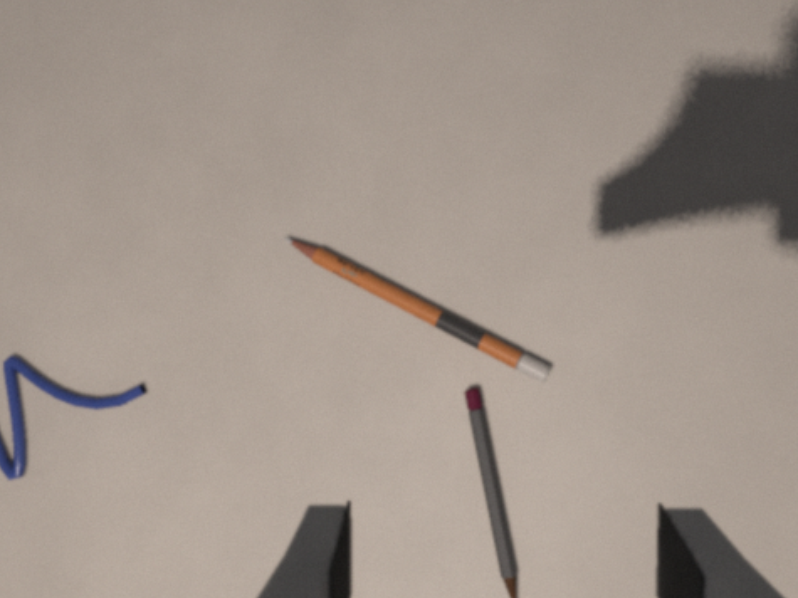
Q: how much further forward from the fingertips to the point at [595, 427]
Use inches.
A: About 8.4 in, forward only.
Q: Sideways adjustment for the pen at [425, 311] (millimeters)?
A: Approximately 18 mm to the left.
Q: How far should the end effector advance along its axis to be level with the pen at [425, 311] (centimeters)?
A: Close to 23.3 cm.
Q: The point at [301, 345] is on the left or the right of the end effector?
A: Left, I think.
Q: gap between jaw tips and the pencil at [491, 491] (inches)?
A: The pencil at [491, 491] is 8.9 in away.
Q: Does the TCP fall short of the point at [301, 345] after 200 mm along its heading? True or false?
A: True
